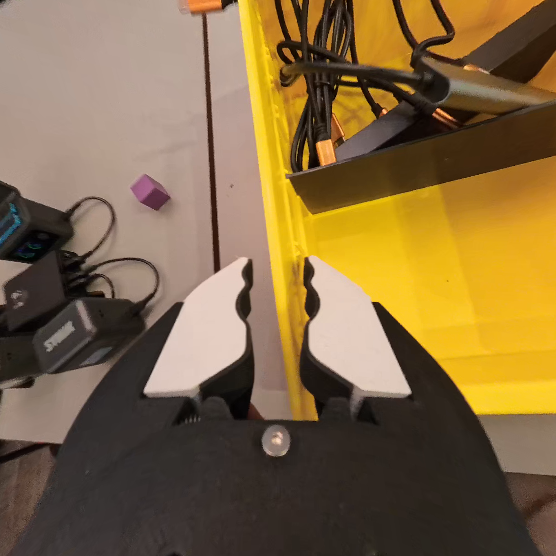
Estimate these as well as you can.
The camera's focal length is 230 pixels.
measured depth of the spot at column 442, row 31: 19 centimeters
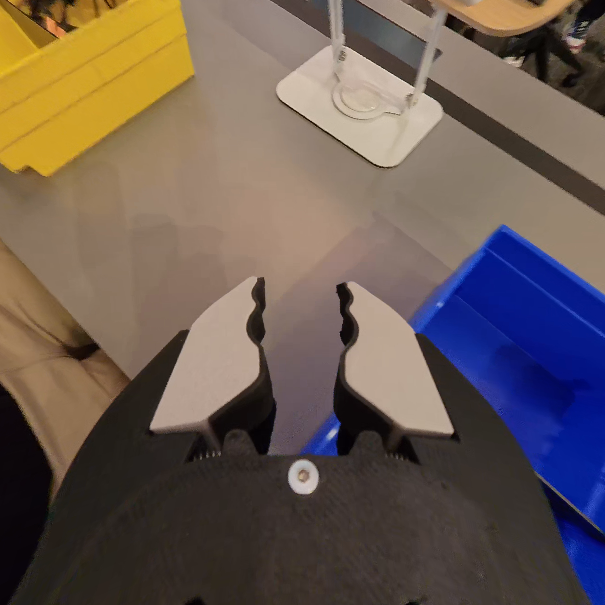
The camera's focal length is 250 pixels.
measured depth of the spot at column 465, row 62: 44 centimeters
